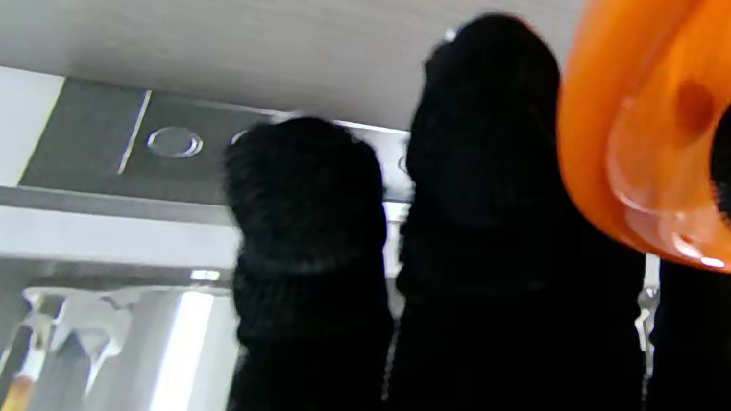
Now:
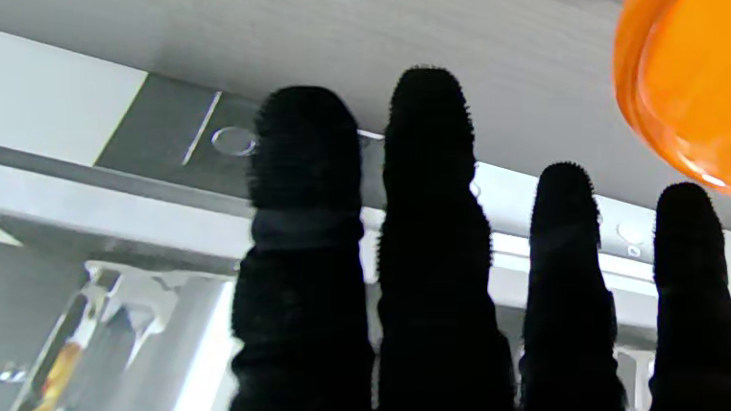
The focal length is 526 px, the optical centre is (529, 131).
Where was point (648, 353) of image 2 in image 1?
hidden
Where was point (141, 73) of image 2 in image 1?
[57, 79]
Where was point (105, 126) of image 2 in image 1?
[24, 141]
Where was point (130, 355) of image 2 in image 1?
[87, 382]
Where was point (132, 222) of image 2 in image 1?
[70, 242]
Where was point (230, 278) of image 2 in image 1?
[188, 289]
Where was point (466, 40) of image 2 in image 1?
[401, 18]
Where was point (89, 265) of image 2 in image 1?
[29, 293]
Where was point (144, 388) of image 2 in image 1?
out of view
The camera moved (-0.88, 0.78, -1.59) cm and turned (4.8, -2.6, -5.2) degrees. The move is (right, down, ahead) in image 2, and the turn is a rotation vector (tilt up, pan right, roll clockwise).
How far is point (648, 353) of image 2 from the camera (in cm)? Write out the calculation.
In image 1: hidden, so can't triangulate
Estimated depth ≈ 39.3 cm
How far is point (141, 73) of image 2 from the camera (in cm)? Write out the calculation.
In image 1: (57, 79)
Lens distortion: too large to triangulate
Estimated depth ≈ 31.5 cm
